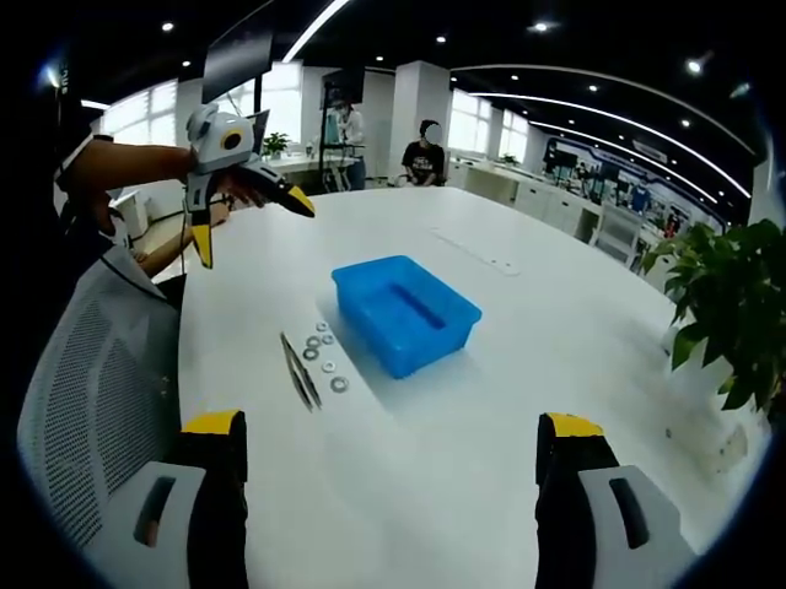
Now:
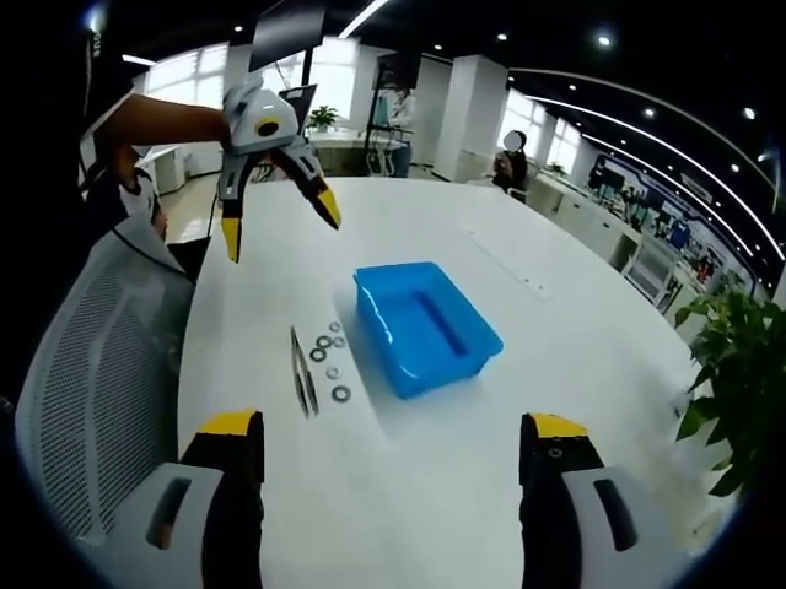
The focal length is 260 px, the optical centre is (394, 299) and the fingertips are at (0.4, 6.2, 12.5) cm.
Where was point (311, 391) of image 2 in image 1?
[310, 385]
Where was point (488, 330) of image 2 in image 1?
[464, 303]
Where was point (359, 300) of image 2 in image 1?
[340, 298]
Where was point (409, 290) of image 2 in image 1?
[385, 283]
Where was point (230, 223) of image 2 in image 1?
[200, 231]
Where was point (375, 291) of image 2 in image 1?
[354, 288]
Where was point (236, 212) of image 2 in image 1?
[205, 221]
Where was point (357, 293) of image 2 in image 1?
[338, 292]
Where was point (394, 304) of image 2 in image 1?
[374, 298]
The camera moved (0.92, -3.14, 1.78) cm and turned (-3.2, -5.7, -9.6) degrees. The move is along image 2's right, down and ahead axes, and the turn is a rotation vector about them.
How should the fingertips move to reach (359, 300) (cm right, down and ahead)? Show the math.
Match in image 1: (340, 298)
Lens distortion: small
Corrected for the turn = (340, 298) rotated by (3.2, 5.7, 9.6) degrees = (368, 277)
Parallax in y = 277 - 300 = -23 px
Pixels from centre = 277 - 299 = -22 px
Depth = (focal length * move down - pixels from centre * move ahead) / parallax = (260 * (-3.14) - (-22) * 1.78) / (-23) = (-816.4 - (-39.16)) / (-23) = -777.24 / (-23) = 33.8 cm
Right of the camera: about -4.7 cm
Down from the camera: about 0.0 cm
Offset = (right, down, depth) - fingertips = (-4.7, 0.0, 33.8) - (0.4, 6.2, 12.5) = (-5.1, -6.2, 21.3) cm
Would closing now pinch that exact spot? no
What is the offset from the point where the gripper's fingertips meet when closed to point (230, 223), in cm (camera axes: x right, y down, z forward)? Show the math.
Match in image 1: (200, 231)
Lens distortion: too large to triangulate
Depth: about 23.0 cm
Right of the camera: about -17.7 cm
Down from the camera: about -8.2 cm
Offset = (right, down, depth) - fingertips = (-17.7, -8.2, 23.0) - (0.4, 6.2, 12.5) = (-18.1, -14.4, 10.5) cm
Would closing now pinch that exact spot? no
